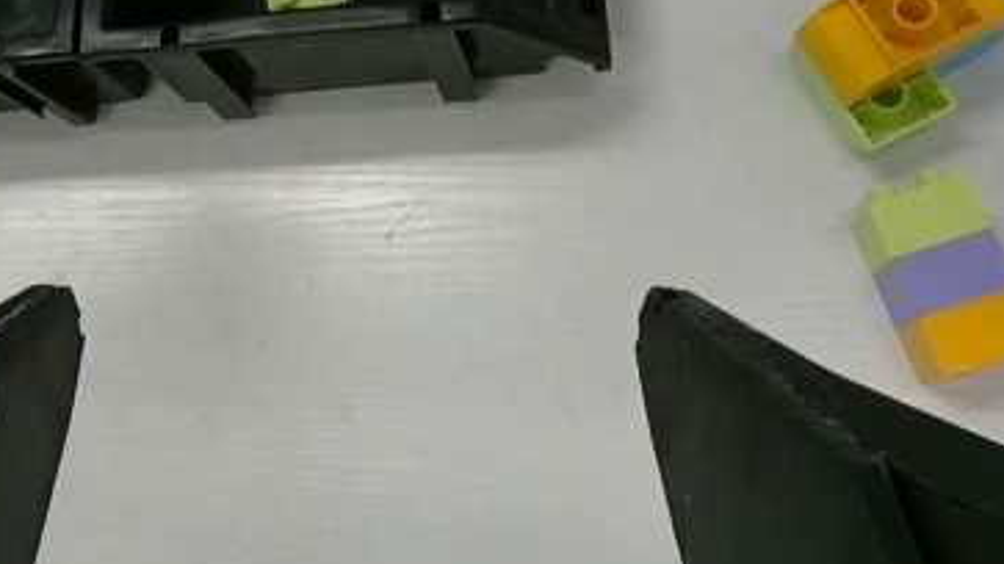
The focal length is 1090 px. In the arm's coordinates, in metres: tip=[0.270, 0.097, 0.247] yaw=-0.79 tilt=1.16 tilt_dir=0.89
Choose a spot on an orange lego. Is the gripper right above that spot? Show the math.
Orange lego: pixel (911, 17)
Where the gripper would land: (534, 420)
Gap right in the picture ≈ 0.134 m
Gap up in the picture ≈ 0.129 m
Picture right, in the arm's axes = (cos(yaw), sin(yaw)) = (cos(-0.79), sin(-0.79)) = (0.704, -0.710)
Picture up, in the arm's axes = (-sin(yaw), cos(yaw)) = (0.710, 0.704)
Move = gap right × picture right + gap up × picture up = 0.134 × (0.704, -0.710) + 0.129 × (0.710, 0.704) = (0.186, -0.004) m
Target = tip + move = (0.270, 0.097) + (0.186, -0.004) = (0.456, 0.093) m
Length of the move = √(0.186² + (-0.004)²) = 0.186 m
Lined up (within 0.02 m)? 0.186 ≥ 0.02, so no
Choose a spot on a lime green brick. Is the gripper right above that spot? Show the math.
Lime green brick: pixel (930, 211)
Where the gripper would land: (534, 420)
Gap right in the picture ≈ 0.131 m
Gap up in the picture ≈ 0.061 m
Picture right, in the arm's axes = (cos(yaw), sin(yaw)) = (cos(-0.79), sin(-0.79)) = (0.704, -0.710)
Picture up, in the arm's axes = (-sin(yaw), cos(yaw)) = (0.710, 0.704)
Move = gap right × picture right + gap up × picture up = 0.131 × (0.704, -0.710) + 0.061 × (0.710, 0.704) = (0.136, -0.050) m
Target = tip + move = (0.270, 0.097) + (0.136, -0.050) = (0.406, 0.047) m
Length of the move = √(0.136² + (-0.050)²) = 0.145 m
Lined up (within 0.02 m)? 0.145 ≥ 0.02, so no
